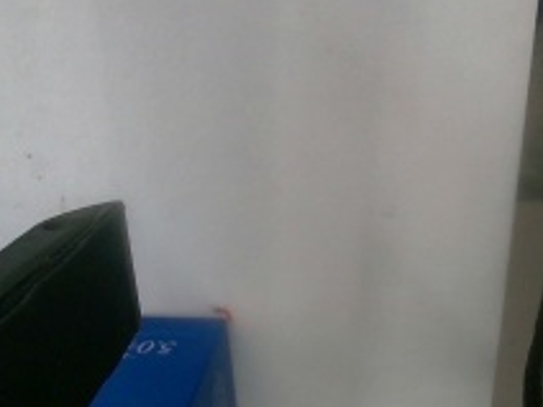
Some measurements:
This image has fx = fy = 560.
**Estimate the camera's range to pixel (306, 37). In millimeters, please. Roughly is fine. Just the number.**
242

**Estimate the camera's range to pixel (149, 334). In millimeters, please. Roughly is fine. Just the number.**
289

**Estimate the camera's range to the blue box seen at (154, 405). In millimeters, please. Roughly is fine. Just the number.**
242

